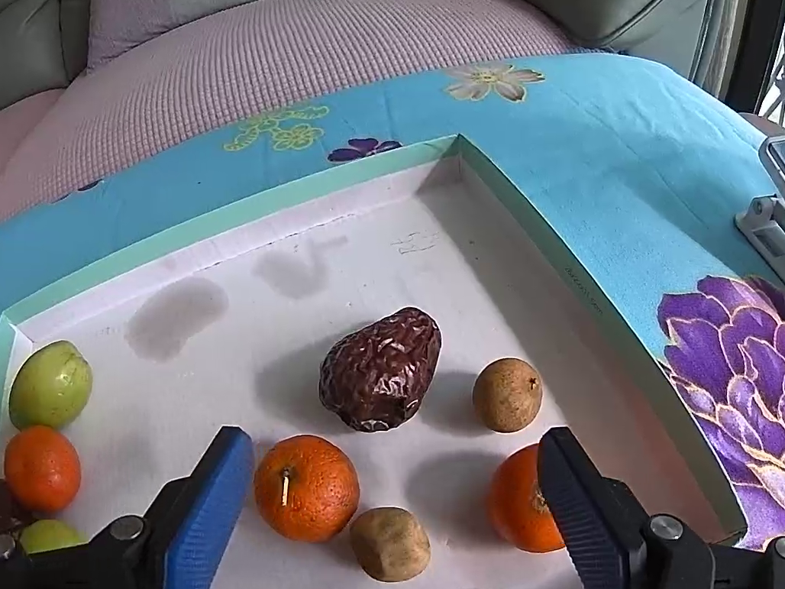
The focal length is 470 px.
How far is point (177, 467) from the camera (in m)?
0.172
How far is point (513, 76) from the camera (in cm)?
33.9
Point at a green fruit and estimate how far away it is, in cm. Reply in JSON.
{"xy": [52, 387], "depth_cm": 16.7}
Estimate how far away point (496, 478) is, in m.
0.139
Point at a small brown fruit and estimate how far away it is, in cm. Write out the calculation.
Location: (506, 398)
Edges: (507, 357), (507, 432)
Size in pixels = 432 − 357 = 75 px
Actual size ≈ 2.6 cm
Depth = focal length × actual size ÷ size in pixels = 470 × 2.6 ÷ 75 = 16.3 cm
